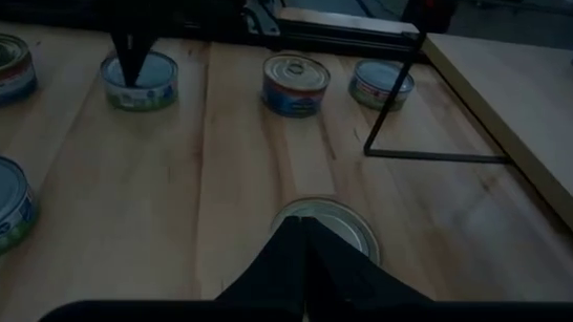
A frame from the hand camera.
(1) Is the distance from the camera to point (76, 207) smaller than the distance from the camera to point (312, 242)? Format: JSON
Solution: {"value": false}
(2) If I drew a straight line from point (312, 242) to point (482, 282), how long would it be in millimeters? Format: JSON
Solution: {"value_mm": 283}
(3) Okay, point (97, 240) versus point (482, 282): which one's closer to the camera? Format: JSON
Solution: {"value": "point (97, 240)"}
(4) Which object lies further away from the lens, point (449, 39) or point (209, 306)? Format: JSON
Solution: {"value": "point (449, 39)"}
